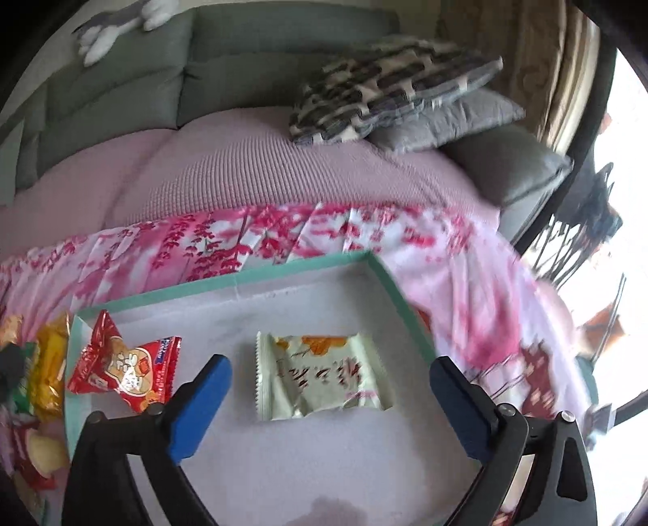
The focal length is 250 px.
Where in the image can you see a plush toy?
(118, 24)

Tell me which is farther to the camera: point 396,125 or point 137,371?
point 396,125

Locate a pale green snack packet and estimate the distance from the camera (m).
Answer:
[319, 374], 0.156 m

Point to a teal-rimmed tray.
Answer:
(227, 279)

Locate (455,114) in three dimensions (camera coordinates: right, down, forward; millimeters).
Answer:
(259, -350, 373)

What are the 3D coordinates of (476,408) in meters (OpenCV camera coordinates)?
(0.050, 0.041, 0.066)

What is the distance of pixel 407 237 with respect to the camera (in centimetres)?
28.4

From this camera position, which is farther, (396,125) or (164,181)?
(396,125)

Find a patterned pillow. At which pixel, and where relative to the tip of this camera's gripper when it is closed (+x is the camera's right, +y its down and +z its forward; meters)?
[388,87], offset (0.098, -0.366, 0.179)

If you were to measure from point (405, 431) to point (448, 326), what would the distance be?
11.0 centimetres

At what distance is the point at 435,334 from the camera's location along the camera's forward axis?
0.687 ft

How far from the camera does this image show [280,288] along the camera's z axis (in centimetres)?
21.3

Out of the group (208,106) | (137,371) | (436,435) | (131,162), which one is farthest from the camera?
(208,106)

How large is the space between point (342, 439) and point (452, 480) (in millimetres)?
94

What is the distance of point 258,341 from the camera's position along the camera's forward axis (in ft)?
0.563

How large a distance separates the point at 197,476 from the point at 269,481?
0.167ft

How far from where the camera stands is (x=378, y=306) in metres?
0.211

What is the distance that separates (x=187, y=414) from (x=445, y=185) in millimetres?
488

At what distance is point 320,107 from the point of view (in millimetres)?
355

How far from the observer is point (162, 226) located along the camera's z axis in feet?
0.804

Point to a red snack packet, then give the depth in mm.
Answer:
[123, 366], 110 mm

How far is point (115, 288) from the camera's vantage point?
187 mm
